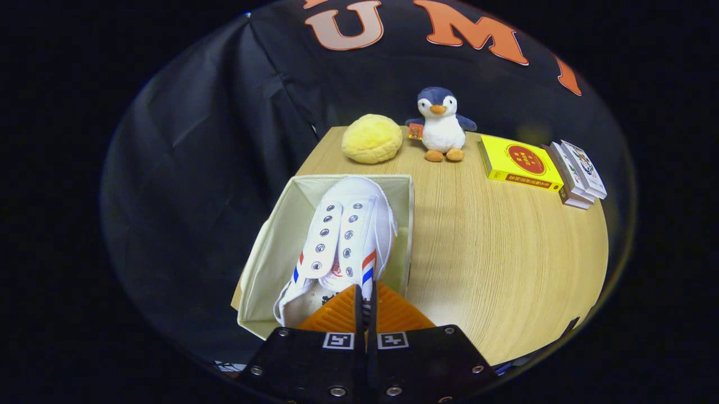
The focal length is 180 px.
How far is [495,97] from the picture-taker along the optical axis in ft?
1.288

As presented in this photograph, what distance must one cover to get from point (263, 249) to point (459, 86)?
0.745 meters

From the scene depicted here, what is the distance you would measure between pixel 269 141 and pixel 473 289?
100.0cm

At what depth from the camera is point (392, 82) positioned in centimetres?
53.8

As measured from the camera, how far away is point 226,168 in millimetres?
594

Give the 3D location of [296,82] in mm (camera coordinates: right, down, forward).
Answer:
(-326, -694, 627)

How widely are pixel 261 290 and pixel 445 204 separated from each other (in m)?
0.388

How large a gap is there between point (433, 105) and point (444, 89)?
0.071 m

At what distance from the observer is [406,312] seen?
0.094 metres

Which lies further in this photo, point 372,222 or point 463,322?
point 463,322

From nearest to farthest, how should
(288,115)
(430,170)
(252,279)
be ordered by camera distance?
(252,279) < (430,170) < (288,115)

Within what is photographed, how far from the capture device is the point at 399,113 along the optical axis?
0.667 metres

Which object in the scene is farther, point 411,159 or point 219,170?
point 219,170

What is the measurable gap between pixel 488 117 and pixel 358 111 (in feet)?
1.885

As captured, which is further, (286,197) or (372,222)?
(286,197)

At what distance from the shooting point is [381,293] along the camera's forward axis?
118mm

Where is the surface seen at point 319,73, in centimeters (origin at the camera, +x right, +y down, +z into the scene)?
(-20.7, -70.5, 59.5)

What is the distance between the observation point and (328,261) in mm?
141

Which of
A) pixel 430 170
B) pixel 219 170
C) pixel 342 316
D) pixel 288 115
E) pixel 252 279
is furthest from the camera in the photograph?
pixel 288 115

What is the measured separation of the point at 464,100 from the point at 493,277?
0.634 metres

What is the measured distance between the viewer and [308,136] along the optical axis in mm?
898

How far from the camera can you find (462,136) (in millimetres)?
397

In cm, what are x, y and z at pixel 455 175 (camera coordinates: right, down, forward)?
(22.5, -9.6, 41.8)
